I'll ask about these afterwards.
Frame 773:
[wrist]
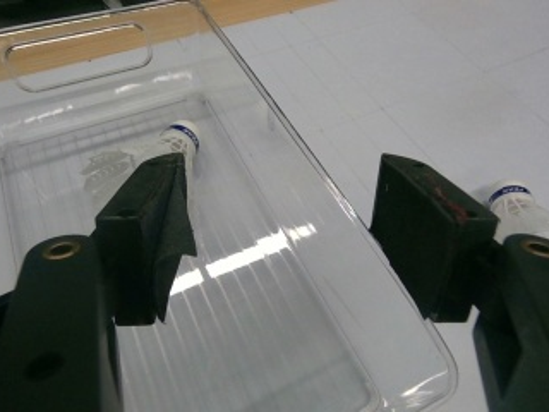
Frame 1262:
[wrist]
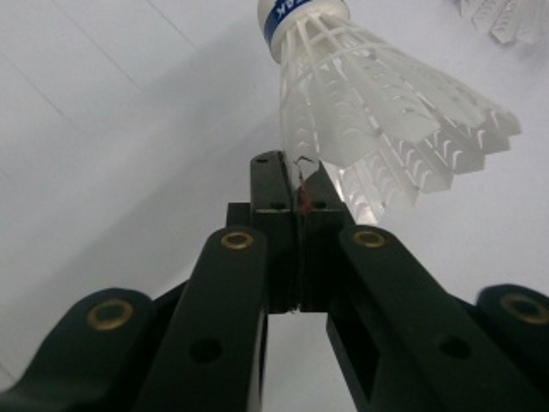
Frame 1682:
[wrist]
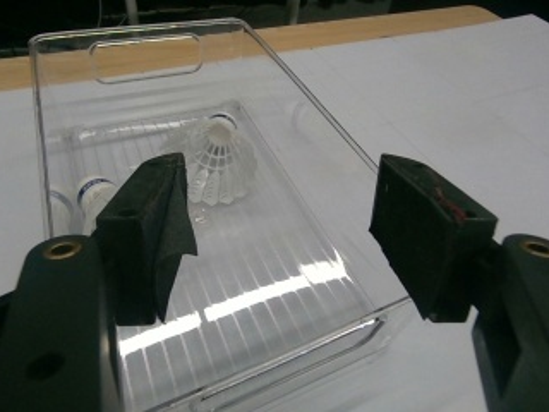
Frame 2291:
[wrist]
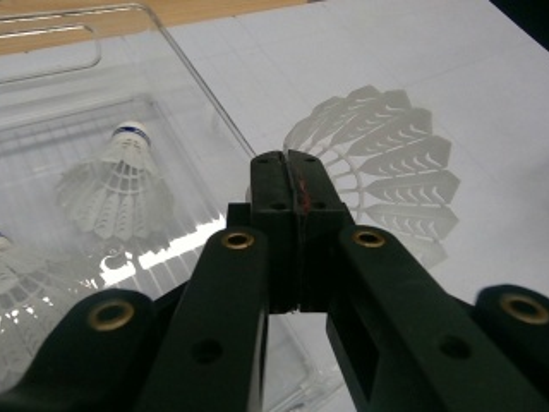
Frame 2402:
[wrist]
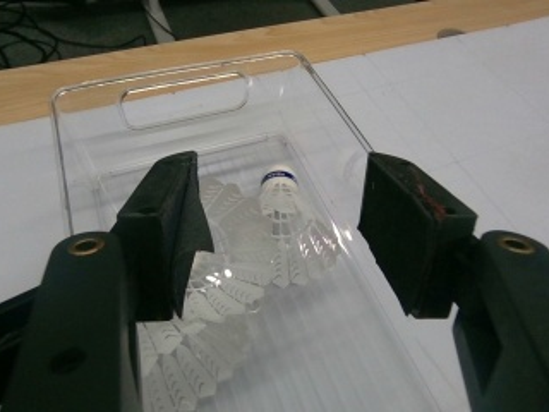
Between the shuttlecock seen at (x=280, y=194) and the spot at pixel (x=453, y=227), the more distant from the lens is the shuttlecock seen at (x=280, y=194).
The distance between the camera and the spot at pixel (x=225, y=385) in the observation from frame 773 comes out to 18.6 centimetres.
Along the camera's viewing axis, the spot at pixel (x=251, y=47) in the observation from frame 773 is 33.6 centimetres out.
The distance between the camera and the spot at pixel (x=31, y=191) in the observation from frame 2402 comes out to 25.3 centimetres.
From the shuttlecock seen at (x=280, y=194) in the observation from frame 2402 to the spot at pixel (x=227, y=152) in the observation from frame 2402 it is 7.7 centimetres.
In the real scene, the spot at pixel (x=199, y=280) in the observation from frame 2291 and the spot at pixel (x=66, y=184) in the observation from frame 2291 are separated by 19.9 centimetres, point to point.
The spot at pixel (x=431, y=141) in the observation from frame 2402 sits 32.4 centimetres from the camera.
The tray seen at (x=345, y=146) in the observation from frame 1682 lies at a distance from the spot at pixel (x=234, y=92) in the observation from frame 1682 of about 18.5 centimetres.
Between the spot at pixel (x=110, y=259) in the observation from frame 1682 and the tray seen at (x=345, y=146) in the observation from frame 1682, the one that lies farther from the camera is the tray seen at (x=345, y=146) in the observation from frame 1682.
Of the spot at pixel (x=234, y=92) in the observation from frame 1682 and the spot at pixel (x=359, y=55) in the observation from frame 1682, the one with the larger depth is the spot at pixel (x=359, y=55) in the observation from frame 1682.
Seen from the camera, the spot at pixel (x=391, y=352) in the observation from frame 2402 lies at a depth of 22.1 centimetres.
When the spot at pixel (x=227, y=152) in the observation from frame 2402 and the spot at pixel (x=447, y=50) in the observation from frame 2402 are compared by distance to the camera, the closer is the spot at pixel (x=227, y=152) in the observation from frame 2402.
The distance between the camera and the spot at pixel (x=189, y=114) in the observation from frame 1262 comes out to 15.5 centimetres.
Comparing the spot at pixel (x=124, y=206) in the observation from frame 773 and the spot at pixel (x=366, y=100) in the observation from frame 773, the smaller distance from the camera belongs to the spot at pixel (x=124, y=206) in the observation from frame 773.
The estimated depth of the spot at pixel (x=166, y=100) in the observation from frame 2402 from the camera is 31.6 centimetres.
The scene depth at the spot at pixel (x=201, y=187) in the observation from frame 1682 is 26.8 centimetres.
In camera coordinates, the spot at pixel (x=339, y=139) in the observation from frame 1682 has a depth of 21.9 centimetres.
